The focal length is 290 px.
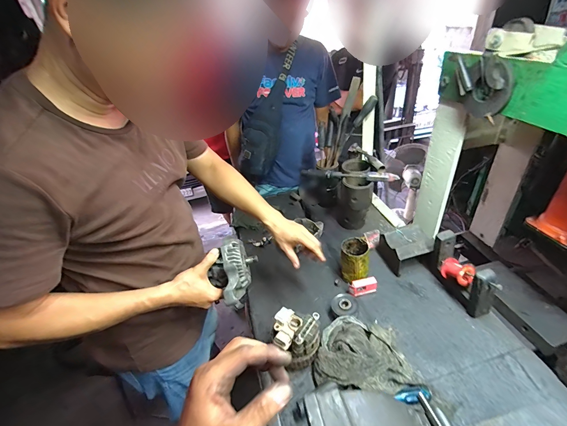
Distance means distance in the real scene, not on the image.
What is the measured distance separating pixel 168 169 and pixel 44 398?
178.3cm

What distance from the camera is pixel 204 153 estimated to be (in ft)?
2.468

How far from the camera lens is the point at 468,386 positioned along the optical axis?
59.4 centimetres

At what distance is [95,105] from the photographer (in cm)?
46.4

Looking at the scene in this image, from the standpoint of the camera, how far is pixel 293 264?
729 millimetres

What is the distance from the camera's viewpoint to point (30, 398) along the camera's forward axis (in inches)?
61.20

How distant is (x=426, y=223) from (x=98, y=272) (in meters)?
1.047

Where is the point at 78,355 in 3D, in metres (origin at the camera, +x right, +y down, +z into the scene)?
(-1.180, 0.818, 1.674)

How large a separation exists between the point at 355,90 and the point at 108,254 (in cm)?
86.6

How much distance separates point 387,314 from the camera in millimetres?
744

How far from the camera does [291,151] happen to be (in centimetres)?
130.2

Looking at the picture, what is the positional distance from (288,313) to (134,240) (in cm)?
36.1

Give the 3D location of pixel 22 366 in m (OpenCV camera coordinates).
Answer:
(-1.426, 0.838, 1.588)

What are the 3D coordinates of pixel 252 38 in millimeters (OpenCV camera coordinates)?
(-86, -483, 802)

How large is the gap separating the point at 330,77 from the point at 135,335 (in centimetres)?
121.3

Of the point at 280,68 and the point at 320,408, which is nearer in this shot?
the point at 320,408

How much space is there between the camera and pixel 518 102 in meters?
0.654

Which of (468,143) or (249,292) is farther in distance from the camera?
(468,143)

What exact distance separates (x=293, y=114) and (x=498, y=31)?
0.700 metres

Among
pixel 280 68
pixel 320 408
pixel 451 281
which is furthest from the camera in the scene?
pixel 280 68

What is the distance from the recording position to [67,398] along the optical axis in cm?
156.6

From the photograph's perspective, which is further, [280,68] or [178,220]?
[280,68]

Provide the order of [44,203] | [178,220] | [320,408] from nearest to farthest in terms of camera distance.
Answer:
[320,408] → [44,203] → [178,220]
